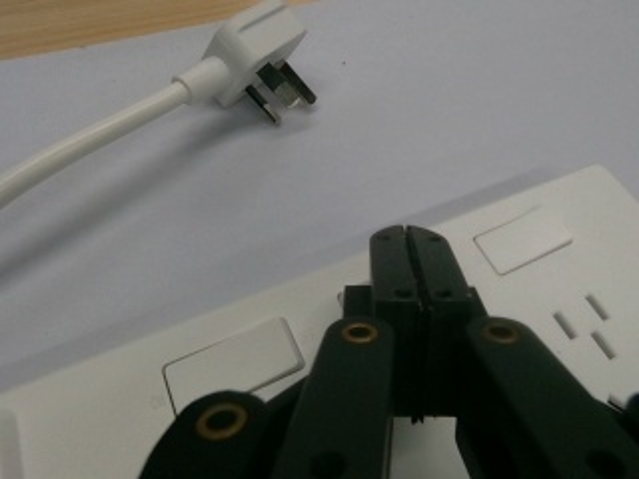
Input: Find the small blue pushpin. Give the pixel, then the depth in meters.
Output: Not in the image
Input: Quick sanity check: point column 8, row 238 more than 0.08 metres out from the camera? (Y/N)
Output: Y
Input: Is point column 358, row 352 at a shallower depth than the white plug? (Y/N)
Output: Y
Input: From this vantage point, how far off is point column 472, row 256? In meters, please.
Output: 0.121
